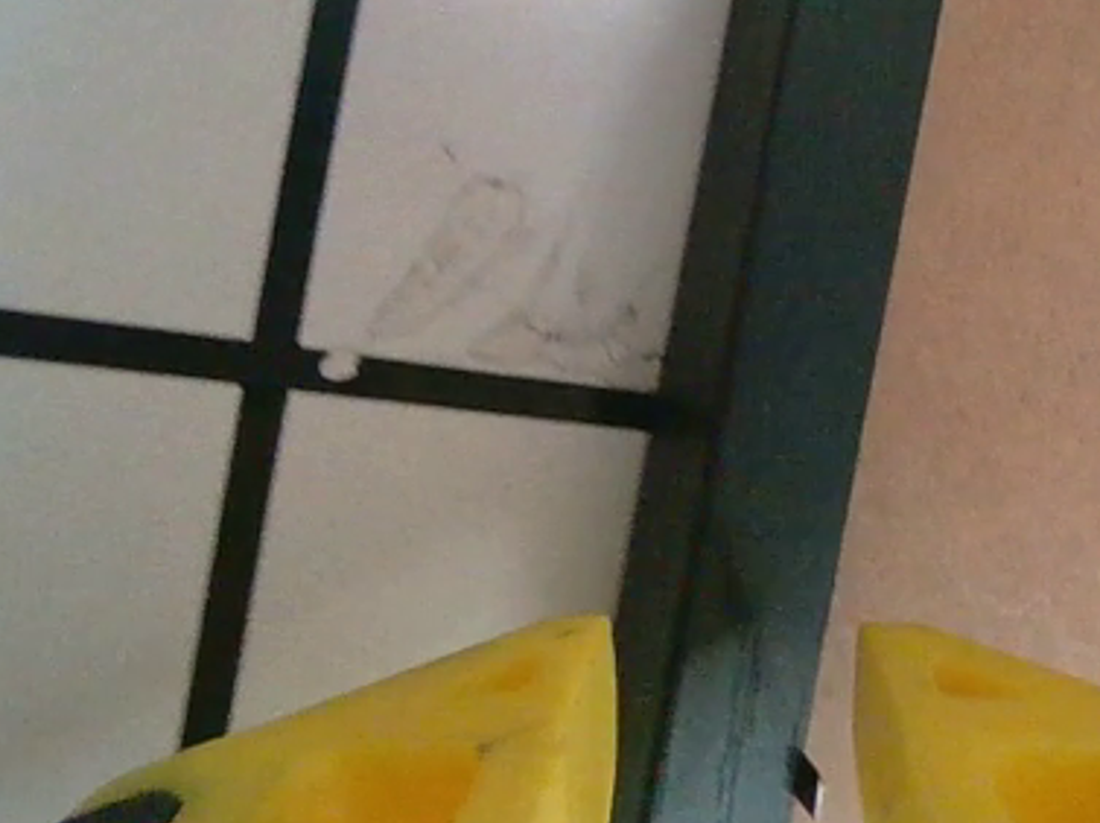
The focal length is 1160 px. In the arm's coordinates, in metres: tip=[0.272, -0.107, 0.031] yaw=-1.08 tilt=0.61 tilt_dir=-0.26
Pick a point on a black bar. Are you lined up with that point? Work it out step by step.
Black bar: at (733, 555)
Where the gripper would land if lowered vertically: (695, 642)
Error right in the picture: about 0.004 m
Error up in the picture: about 0.007 m
Picture right, in the arm's axes = (cos(yaw), sin(yaw)) = (cos(-1.08), sin(-1.08)) = (0.471, -0.882)
Picture up, in the arm's axes = (-sin(yaw), cos(yaw)) = (0.882, 0.471)
Move = error right * picture right + error up * picture up = 0.004 * (0.471, -0.882) + 0.007 * (0.882, 0.471) = (0.008, 0.000) m
Target = tip + move = (0.272, -0.107) + (0.008, 0.000) = (0.280, -0.107) m
Length of the move = sqrt(0.008^2 + 0.000^2) = 0.008 m
Lined up (within 0.02 m)? 0.008 < 0.02, so yes
